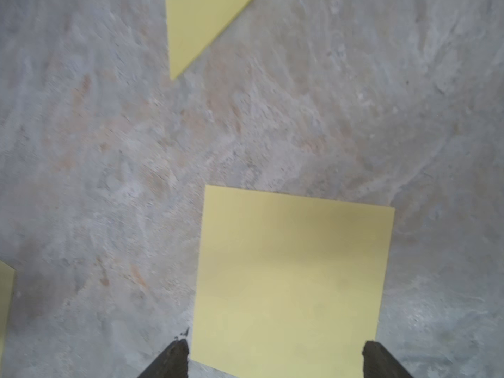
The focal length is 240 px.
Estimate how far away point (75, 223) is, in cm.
24.8
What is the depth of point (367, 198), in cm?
16.8
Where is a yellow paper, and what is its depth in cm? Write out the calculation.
Pixel: (295, 254)
Opposite edges: (197, 290), (379, 312)
Size in pixels = √((379 − 197)² + (312 − 290)²) = 183 px
Actual size ≈ 14.7 cm
Depth = focal length × actual size / size in pixels = 240 × 14.7 / 183 = 19.3 cm
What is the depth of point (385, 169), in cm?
16.4
